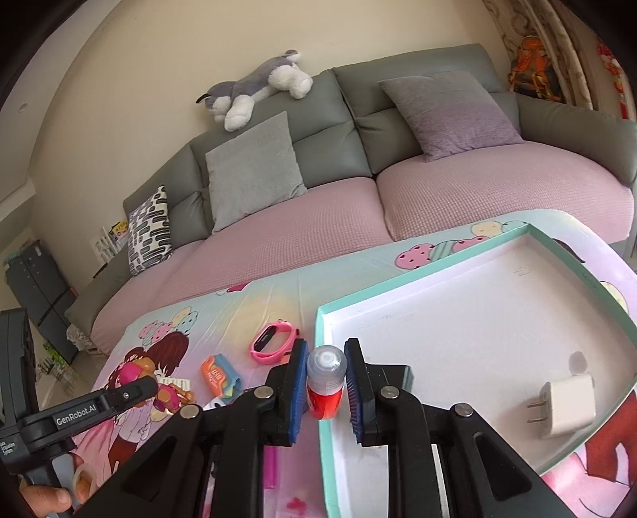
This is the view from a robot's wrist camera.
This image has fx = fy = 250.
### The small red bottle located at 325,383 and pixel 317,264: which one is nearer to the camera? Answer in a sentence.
The small red bottle located at 325,383 is closer to the camera.

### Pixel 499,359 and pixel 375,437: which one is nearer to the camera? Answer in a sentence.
Pixel 375,437 is closer to the camera.

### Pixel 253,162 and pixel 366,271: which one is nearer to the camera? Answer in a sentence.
Pixel 366,271 is closer to the camera.

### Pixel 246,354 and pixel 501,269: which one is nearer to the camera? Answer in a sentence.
Pixel 501,269 is closer to the camera.

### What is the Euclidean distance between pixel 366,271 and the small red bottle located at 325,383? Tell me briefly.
Estimated: 25.4cm.

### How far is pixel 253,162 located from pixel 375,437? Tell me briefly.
Best guess: 93.1cm.

